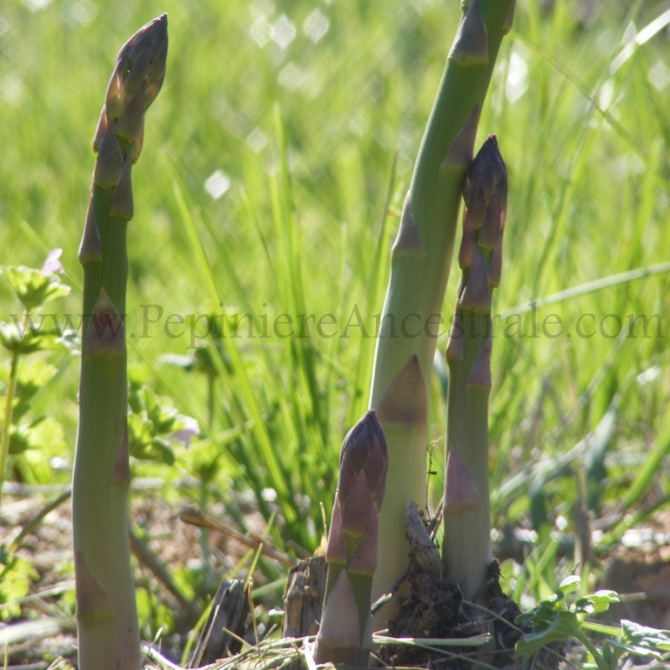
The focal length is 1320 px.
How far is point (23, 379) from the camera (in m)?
0.497
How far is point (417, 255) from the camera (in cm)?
42.9
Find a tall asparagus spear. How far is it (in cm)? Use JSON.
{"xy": [472, 376], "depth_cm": 42.7}
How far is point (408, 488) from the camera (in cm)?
43.0
